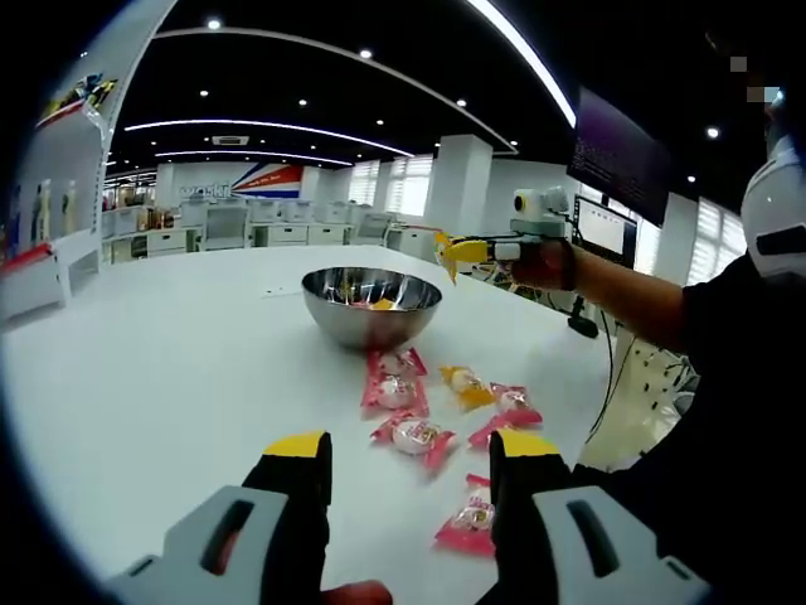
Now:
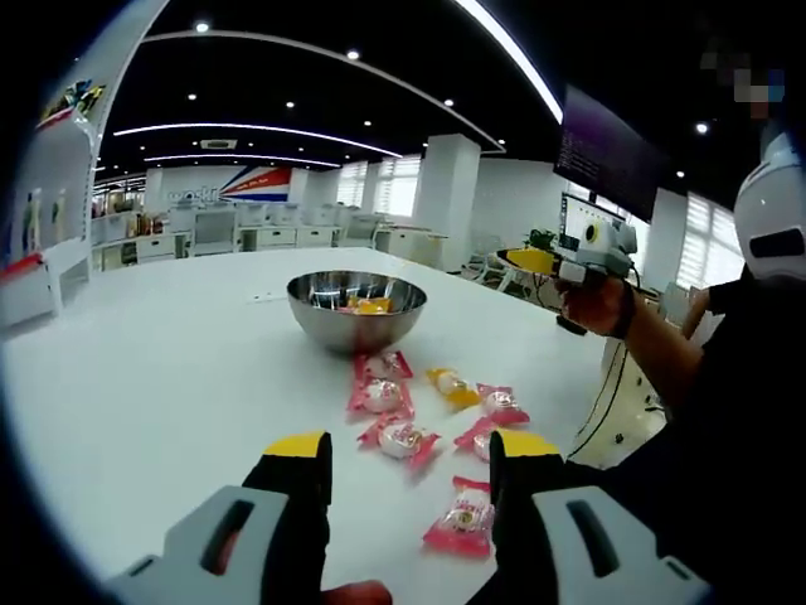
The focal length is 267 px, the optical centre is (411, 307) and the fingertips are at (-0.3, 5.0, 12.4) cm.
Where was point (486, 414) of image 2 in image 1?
[500, 412]
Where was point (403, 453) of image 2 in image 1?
[417, 449]
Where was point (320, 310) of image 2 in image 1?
[335, 305]
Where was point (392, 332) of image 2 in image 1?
[406, 328]
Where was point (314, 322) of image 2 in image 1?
[328, 317]
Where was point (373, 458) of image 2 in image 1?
[387, 454]
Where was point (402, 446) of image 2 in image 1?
[416, 443]
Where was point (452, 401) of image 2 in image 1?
[466, 399]
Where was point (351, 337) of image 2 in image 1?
[366, 333]
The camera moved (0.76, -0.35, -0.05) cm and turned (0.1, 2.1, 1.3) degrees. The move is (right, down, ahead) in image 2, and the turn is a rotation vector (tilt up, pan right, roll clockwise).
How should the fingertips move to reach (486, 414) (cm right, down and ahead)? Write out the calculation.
In image 1: (500, 412)
Lens distortion: small
With the camera's turn undone = (500, 412) rotated by (-0.1, -2.1, -1.3) degrees = (492, 409)
Parallax in x = 492 - 486 = 6 px, too small to triangulate
Estimated depth ~ 28.1 cm
Right of the camera ~ 8.6 cm
Down from the camera ~ 12.3 cm
From the fingertips = (right, down, depth) - fingertips = (8.6, 12.3, 28.1) - (-0.3, 5.0, 12.4) = (8.9, 7.3, 15.7) cm
Between the fingers? no
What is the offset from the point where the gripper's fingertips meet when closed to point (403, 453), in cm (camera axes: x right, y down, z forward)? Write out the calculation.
In image 1: (417, 449)
Lens distortion: too large to triangulate
Estimated depth ~ 20.4 cm
Right of the camera ~ -0.7 cm
Down from the camera ~ 12.5 cm
From the fingertips = (right, down, depth) - fingertips = (-0.7, 12.5, 20.4) - (-0.3, 5.0, 12.4) = (-0.4, 7.5, 8.0) cm
Between the fingers? no
